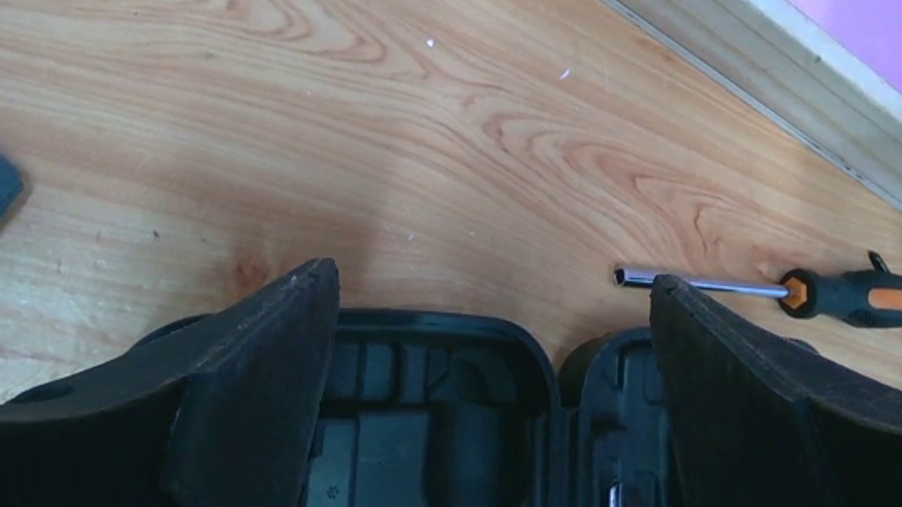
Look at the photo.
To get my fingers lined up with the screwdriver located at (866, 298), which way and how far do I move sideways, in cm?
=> 18.4cm to the right
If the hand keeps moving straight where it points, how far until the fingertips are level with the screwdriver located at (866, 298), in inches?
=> around 3.7in
